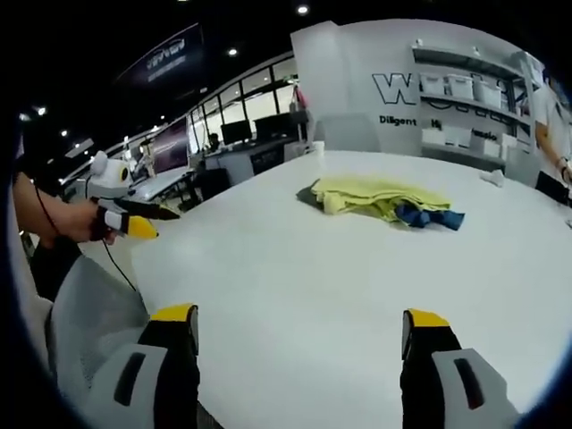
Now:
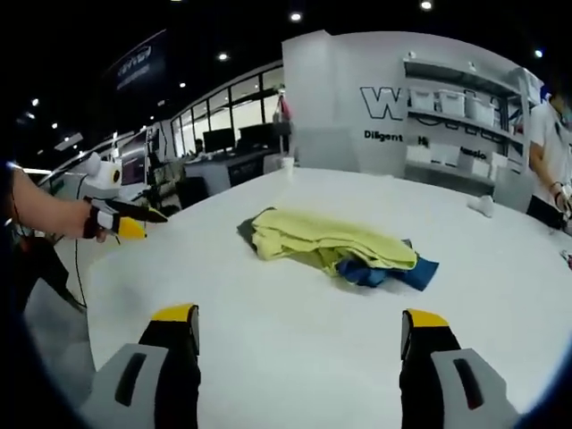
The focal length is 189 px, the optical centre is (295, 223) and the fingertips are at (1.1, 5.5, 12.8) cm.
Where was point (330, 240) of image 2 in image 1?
[385, 194]
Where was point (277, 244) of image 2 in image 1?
[341, 201]
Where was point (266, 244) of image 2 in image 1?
[333, 201]
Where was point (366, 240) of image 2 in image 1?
[413, 192]
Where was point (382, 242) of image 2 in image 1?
[424, 193]
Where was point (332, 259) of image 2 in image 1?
[389, 208]
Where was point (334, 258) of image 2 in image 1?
[390, 208]
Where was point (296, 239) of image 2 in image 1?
[355, 198]
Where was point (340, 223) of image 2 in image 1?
[387, 184]
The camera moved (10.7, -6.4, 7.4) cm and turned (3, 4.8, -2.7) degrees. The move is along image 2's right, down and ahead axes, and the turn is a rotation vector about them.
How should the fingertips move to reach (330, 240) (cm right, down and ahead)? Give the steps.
Match in image 1: (385, 194)
Lens distortion: too large to triangulate
Estimated depth ~ 32.0 cm
Right of the camera = (x - centre x) * depth / focal length = (330 - 295) * 32.0 / 189 = 5.9 cm
Down from the camera = (y - centre y) * depth / focal length = (240 - 223) * 32.0 / 189 = 2.9 cm
From the fingertips = (right, down, depth) - fingertips = (5.9, 2.9, 32.0) - (1.1, 5.5, 12.8) = (4.8, -2.6, 19.2) cm
Between the fingers? no
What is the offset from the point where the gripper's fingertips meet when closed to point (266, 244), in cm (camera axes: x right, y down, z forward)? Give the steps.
Match in image 1: (333, 201)
Lens distortion: small
With the camera's turn undone = (333, 201) rotated by (-3, -4.8, 2.7) degrees = (317, 213)
Parallax in x = 317 - 266 = 51 px
Pixels from centre = 317 - 295 = 22 px
Depth = (focal length * move right - pixels from centre * move ahead) / parallax = (189 * 10.7 - 22 * 7.4) / 51 = (2022.3 - 162.8) / 51 = 1859.5 / 51 = 36.5 cm
Right of the camera = (x - centre x) * depth / focal length = (266 - 295) * 36.5 / 189 = -5.6 cm
Down from the camera = (y - centre y) * depth / focal length = (244 - 223) * 36.5 / 189 = 4.1 cm
From the fingertips = (right, down, depth) - fingertips = (-5.6, 4.1, 36.5) - (1.1, 5.5, 12.8) = (-6.7, -1.4, 23.7) cm
Between the fingers? no
